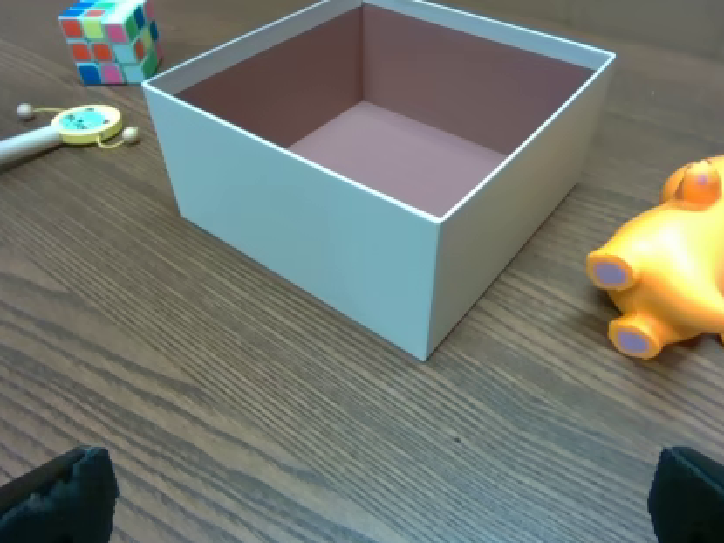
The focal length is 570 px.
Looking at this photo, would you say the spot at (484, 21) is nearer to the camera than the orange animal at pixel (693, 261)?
Nope.
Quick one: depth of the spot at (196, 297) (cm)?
Maybe 32 centimetres.
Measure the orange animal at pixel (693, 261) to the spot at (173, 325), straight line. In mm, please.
roughly 257 millimetres
